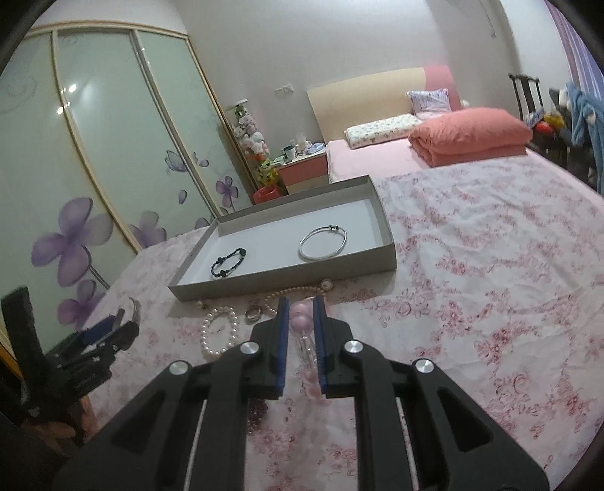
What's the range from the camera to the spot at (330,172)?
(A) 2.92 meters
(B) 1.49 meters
B

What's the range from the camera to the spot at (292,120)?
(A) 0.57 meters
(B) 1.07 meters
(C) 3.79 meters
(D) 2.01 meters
D

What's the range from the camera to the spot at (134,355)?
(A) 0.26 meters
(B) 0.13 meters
A

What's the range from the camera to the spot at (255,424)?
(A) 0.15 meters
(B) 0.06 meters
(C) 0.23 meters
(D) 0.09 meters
A

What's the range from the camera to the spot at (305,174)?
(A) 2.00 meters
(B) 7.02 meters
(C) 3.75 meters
A

